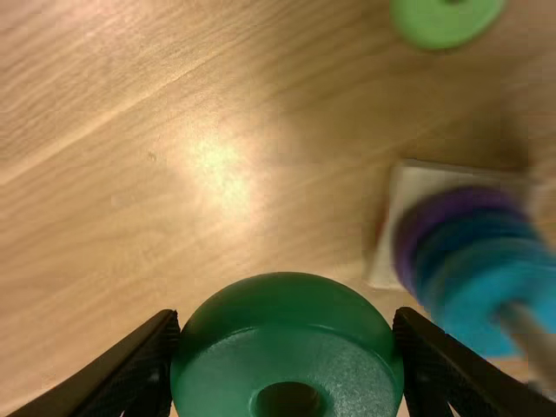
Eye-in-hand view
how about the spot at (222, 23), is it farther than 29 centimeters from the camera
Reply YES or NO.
NO
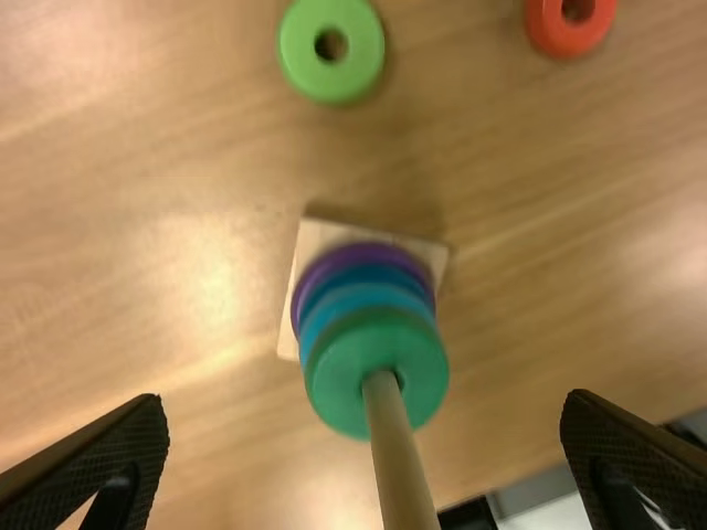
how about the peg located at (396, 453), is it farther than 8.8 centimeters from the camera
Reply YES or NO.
YES
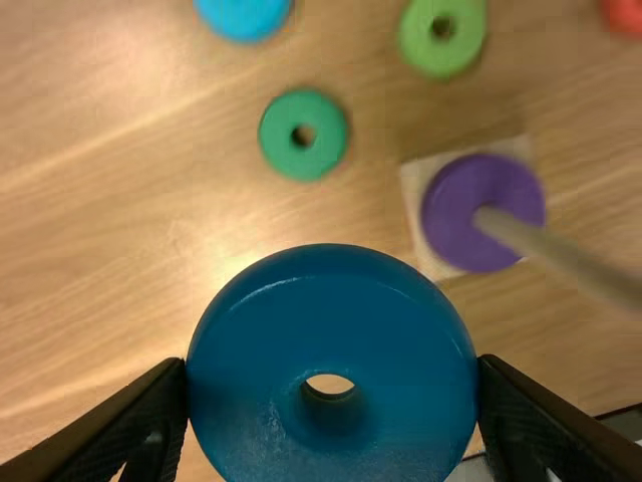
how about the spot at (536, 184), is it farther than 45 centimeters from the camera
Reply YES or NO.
NO
